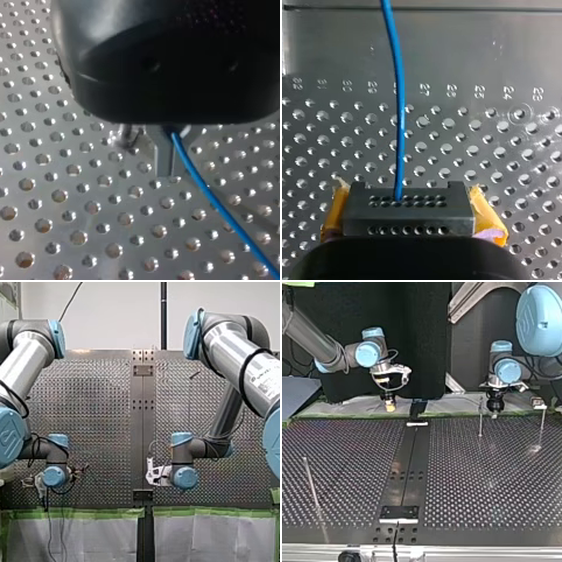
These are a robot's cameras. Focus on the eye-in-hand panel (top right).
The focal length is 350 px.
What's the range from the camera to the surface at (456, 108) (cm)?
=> 26 centimeters
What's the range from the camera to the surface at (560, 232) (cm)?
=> 28 centimeters
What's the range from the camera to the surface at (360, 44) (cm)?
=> 26 centimeters
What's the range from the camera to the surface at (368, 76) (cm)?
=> 26 centimeters
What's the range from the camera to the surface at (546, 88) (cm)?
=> 25 centimeters
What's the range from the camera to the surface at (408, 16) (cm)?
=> 25 centimeters
